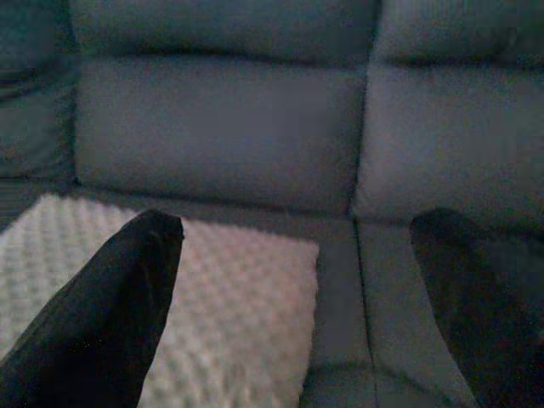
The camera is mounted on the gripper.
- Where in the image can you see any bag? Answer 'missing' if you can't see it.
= missing
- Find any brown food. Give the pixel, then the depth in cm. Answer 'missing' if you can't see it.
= missing
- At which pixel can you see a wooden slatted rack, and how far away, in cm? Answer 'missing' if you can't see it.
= missing
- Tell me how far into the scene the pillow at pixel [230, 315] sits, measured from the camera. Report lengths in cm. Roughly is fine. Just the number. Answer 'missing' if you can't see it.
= 35
